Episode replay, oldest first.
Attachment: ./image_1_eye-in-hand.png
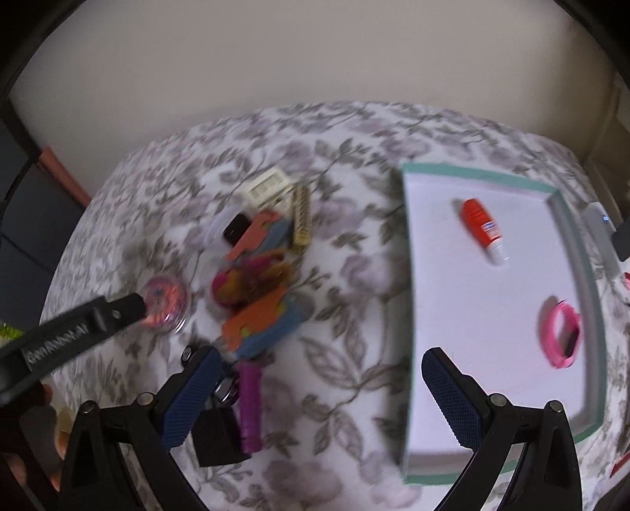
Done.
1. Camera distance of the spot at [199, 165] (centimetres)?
36.1 cm
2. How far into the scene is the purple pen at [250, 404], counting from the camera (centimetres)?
17.2 cm
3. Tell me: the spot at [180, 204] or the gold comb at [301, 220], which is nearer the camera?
the gold comb at [301, 220]
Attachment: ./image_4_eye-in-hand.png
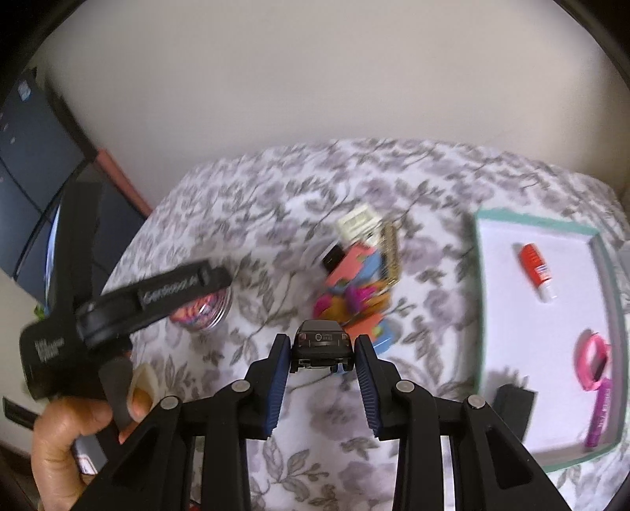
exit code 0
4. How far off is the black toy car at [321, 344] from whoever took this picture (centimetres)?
11.9 cm
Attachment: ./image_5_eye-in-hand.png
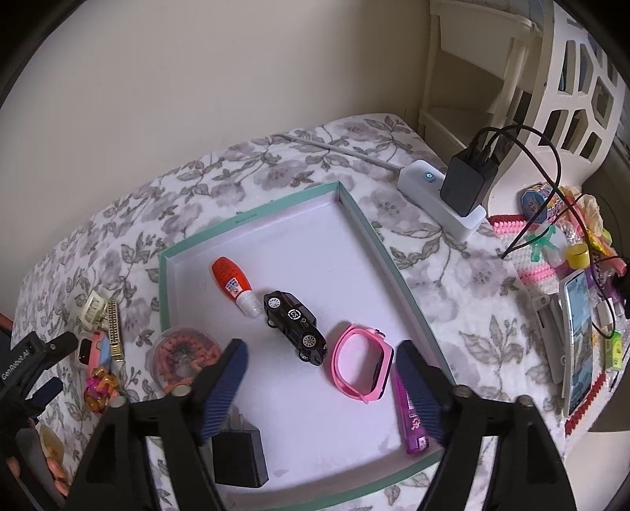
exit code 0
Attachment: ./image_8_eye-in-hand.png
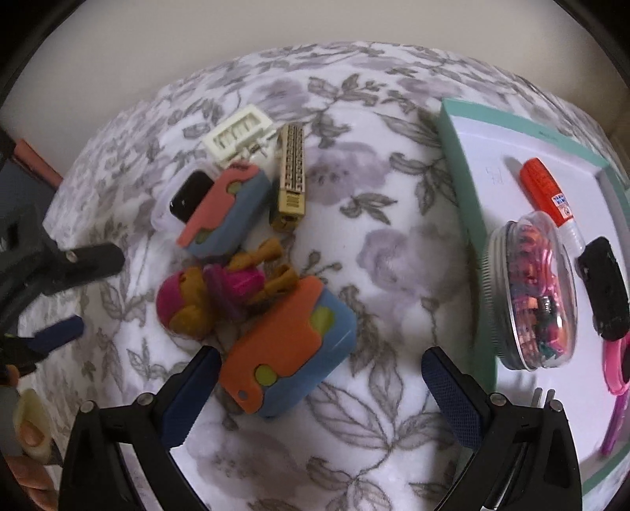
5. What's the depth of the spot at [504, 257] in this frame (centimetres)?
7.1 cm
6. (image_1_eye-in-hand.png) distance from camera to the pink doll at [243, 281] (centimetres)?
19.8 cm
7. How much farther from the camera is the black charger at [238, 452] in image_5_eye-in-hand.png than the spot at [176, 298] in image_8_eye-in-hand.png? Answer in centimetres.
4.1 cm
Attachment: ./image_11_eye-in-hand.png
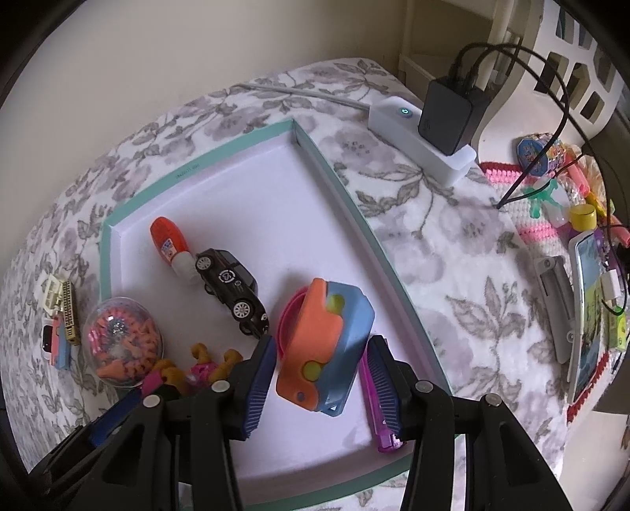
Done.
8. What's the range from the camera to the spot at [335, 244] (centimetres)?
18.5 cm
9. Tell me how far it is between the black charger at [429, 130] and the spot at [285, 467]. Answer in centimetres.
29.8 cm
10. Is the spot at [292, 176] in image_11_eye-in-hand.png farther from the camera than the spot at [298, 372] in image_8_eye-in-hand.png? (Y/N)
Y
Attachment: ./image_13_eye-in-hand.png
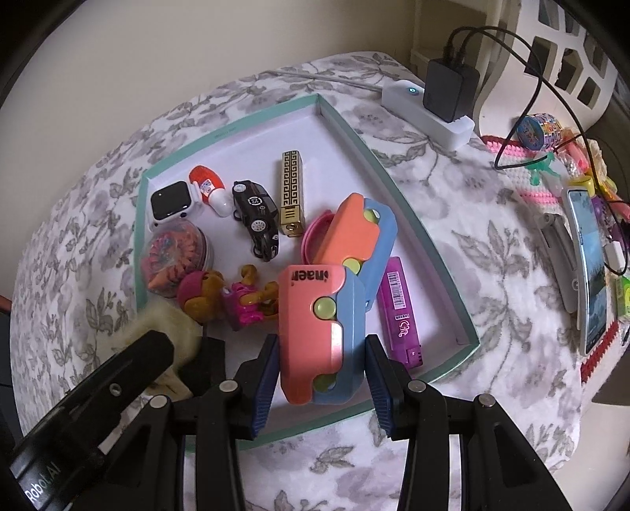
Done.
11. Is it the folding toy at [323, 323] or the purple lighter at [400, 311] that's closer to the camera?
the folding toy
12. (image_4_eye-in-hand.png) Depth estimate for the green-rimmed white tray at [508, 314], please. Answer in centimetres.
20.0 cm
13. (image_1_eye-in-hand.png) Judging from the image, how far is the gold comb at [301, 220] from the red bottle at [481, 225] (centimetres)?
17.9 cm
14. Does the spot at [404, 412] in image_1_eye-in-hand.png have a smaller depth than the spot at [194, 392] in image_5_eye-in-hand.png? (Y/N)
N
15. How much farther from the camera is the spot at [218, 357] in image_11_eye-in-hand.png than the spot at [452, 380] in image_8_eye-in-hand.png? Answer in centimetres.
8.6 cm
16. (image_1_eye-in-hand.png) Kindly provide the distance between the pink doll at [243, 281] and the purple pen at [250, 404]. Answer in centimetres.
10.4 cm
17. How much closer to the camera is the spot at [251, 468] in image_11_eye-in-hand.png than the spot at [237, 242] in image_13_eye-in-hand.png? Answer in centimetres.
6.3 cm
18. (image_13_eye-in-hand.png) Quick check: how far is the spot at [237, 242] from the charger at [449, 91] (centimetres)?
24.8 cm
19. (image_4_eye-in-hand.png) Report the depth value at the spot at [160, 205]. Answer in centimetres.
65.9 cm
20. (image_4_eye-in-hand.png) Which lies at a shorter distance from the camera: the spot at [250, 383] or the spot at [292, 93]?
the spot at [250, 383]
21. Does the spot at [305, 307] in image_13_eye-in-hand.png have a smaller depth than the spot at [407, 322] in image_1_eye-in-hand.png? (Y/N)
Y
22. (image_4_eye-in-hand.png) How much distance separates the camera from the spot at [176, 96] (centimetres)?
50.3 cm
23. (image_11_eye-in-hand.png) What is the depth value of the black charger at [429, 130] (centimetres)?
17.0 cm
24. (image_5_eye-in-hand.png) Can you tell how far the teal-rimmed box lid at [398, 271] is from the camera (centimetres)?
20.7 cm
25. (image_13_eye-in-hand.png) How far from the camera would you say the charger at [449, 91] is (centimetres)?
15.4 cm
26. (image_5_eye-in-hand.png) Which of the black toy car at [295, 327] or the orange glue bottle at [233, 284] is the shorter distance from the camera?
the black toy car
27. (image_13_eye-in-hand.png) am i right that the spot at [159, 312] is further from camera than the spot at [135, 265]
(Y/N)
N
